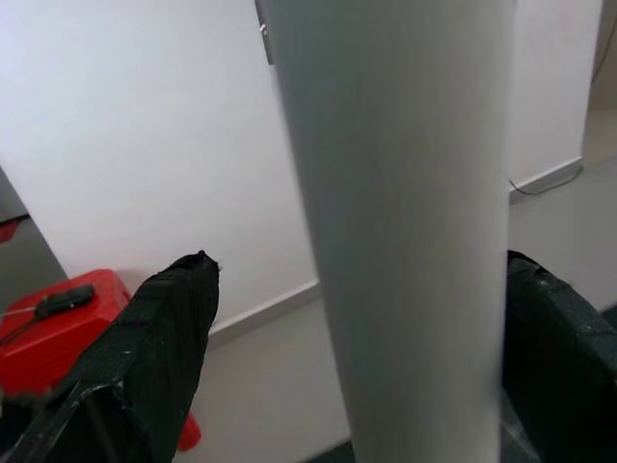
> How far is the surface at 424,438 from where the picture was taken? No need to be exact.
7 centimetres
> Not the pixel distance, the real one: how far is the surface at 444,305 from the surface at 170,448? No need to be exact.
5 centimetres
> The surface at 444,305 — depth? No need to be exact.
6 centimetres
